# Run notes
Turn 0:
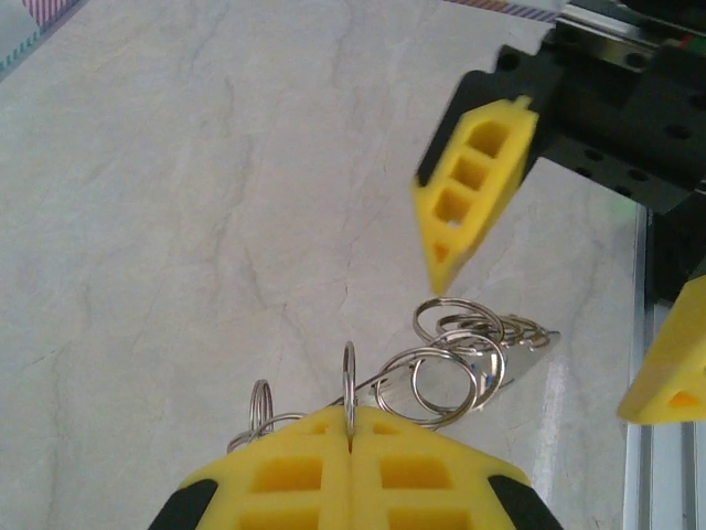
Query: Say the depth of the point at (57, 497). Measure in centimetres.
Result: 29.9 centimeters
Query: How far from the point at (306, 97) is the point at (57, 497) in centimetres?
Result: 42.7 centimeters
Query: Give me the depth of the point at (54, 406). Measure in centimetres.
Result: 32.7 centimeters
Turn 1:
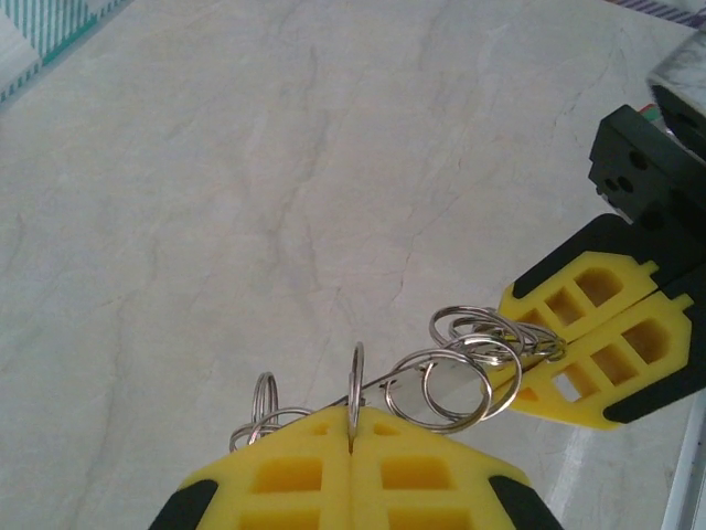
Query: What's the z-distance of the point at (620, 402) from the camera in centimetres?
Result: 12.2 centimeters
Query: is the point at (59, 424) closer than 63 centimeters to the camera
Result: yes
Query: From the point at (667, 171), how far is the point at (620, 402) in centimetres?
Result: 6.6 centimeters
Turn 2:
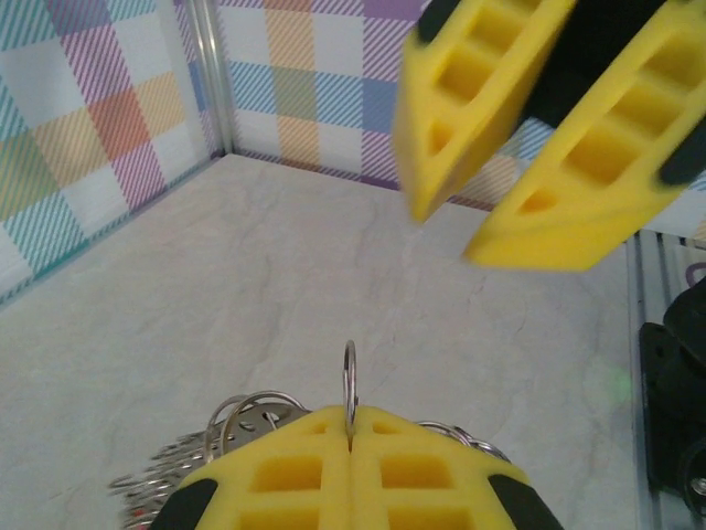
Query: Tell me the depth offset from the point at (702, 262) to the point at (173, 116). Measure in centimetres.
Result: 17.2 centimeters
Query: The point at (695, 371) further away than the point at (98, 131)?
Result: no
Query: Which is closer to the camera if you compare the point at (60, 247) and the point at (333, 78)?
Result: the point at (60, 247)
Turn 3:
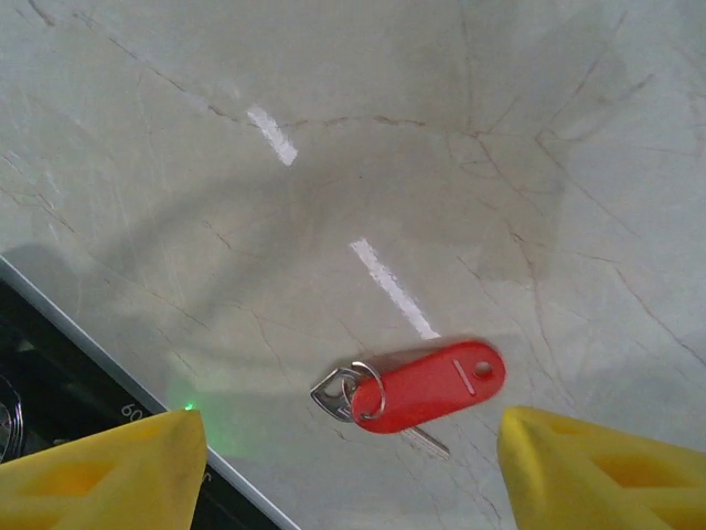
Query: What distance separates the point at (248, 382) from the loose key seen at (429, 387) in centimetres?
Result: 6.3 centimeters
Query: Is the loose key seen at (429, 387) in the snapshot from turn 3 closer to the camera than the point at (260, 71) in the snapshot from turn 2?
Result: yes
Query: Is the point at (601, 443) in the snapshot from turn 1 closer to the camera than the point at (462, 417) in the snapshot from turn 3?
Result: no
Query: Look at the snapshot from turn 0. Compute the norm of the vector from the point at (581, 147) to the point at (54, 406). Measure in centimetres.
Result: 38.4 centimeters
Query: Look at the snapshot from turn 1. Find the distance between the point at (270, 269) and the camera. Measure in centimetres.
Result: 38.1 centimeters
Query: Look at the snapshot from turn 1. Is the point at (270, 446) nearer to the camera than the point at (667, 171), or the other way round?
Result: the point at (270, 446)
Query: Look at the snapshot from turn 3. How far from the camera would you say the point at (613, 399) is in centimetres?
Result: 12.6 centimeters
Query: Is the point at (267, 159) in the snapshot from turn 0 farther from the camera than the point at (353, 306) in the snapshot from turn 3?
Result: yes
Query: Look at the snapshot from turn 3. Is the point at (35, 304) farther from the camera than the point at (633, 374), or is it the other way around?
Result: the point at (35, 304)
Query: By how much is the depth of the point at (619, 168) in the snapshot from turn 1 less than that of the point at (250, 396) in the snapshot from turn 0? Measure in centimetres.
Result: 19.3 centimeters
